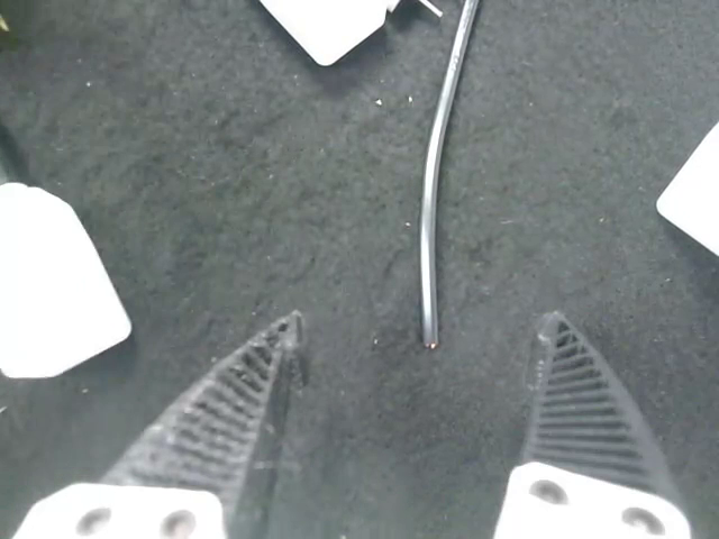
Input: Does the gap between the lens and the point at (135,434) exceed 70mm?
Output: Yes
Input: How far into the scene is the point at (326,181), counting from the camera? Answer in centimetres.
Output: Approximately 16cm
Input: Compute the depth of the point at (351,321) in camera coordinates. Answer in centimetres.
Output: Approximately 16cm
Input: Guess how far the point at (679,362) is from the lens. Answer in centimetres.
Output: Approximately 16cm
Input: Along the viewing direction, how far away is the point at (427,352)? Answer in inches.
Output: Approximately 6in
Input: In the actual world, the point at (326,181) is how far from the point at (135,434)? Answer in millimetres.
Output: Approximately 96mm
